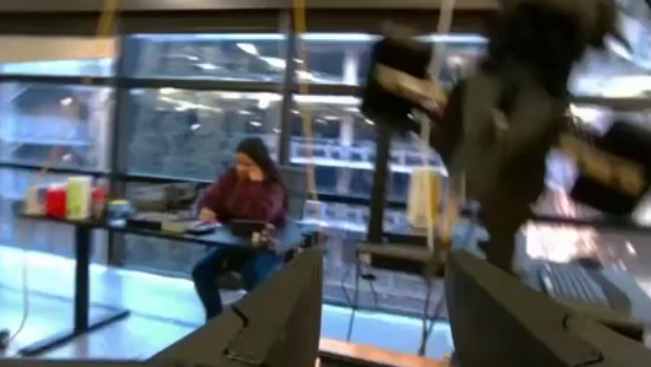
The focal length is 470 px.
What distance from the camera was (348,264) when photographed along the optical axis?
3.60 meters

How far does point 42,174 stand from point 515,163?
4.85 metres

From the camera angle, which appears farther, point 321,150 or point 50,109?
point 50,109

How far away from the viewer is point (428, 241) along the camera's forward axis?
4.441 ft

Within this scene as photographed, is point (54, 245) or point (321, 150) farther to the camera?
point (54, 245)

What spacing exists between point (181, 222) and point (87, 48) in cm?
249.2

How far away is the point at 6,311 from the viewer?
3.07 m

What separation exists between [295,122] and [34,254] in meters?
2.73

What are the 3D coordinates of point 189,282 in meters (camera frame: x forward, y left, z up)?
(3.976, 1.147, -0.831)

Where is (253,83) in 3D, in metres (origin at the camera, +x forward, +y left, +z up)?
(3.713, 0.568, 0.786)

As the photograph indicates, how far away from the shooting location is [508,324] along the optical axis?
0.07 metres

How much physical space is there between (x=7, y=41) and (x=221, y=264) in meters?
3.15

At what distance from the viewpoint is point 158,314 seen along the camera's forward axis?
327.2 centimetres

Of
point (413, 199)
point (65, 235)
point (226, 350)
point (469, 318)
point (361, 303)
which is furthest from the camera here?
point (65, 235)

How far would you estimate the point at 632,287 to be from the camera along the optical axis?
1297 millimetres

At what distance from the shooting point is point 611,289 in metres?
1.25

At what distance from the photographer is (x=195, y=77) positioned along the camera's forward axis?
3854 millimetres

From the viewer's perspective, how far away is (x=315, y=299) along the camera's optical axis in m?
0.09

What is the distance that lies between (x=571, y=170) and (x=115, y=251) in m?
4.32

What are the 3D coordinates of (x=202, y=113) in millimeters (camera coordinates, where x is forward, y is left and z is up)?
(3862, 1004, 568)

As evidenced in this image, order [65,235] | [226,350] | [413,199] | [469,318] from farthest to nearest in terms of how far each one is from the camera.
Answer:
[65,235] > [413,199] > [469,318] > [226,350]

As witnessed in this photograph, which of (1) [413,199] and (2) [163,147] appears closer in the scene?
(1) [413,199]

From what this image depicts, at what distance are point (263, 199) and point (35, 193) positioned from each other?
3.910ft
